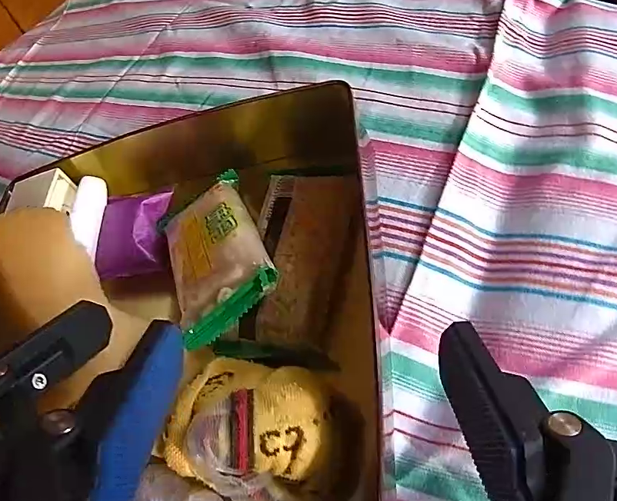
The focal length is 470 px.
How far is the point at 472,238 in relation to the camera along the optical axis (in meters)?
0.234

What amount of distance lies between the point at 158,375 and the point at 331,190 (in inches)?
6.20

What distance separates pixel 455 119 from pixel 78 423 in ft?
0.834

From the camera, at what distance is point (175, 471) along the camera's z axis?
0.174 meters

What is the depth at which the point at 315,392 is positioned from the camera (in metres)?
0.178

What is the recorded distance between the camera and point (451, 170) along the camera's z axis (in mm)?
246

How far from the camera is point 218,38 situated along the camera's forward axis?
40.7cm

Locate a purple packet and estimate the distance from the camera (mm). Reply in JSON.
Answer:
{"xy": [131, 234], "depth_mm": 271}

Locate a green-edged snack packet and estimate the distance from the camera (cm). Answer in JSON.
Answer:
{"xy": [219, 257], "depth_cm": 22.5}

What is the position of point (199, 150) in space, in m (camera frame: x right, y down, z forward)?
(-0.069, -0.062, 0.288)

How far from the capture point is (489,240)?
0.770 ft

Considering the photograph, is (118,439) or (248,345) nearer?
(118,439)

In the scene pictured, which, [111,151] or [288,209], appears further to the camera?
[111,151]

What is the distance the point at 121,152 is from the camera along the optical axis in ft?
0.966

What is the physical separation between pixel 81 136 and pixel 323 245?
301 mm

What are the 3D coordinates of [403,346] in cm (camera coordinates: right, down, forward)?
(4.4, 4.5, 21.4)

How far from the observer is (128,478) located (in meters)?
0.082

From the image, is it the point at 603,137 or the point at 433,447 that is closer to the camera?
the point at 433,447

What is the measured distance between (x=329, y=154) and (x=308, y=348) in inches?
4.87
